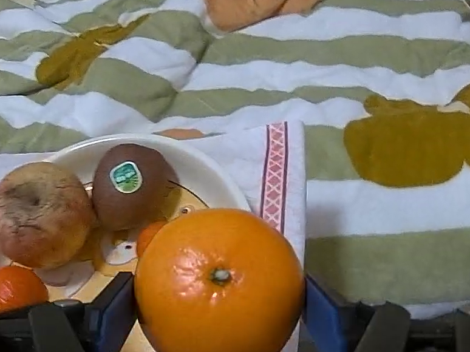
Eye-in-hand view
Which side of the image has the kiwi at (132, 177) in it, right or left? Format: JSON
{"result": "left"}
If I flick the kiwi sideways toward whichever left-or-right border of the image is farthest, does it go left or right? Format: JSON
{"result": "right"}
